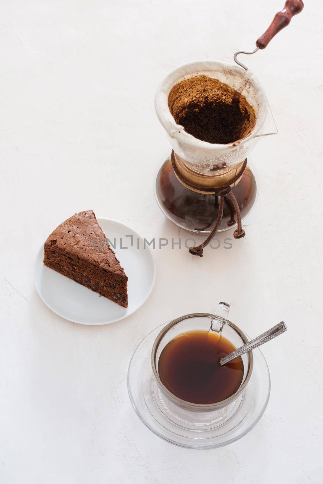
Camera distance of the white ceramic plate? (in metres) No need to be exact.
I'd say 0.80 m.
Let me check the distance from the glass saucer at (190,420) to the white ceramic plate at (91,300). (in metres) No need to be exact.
roughly 0.17 m
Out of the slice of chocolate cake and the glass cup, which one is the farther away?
The slice of chocolate cake is further away.
